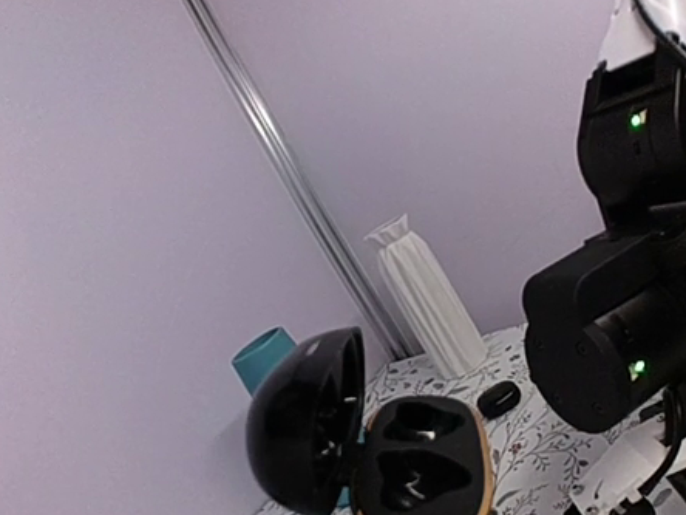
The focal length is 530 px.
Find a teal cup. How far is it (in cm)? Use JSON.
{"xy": [247, 359], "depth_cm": 54.1}
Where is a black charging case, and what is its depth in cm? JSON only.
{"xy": [419, 472], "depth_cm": 8.7}
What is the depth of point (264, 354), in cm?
54.3
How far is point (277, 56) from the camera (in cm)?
84.5
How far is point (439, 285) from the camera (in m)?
0.732
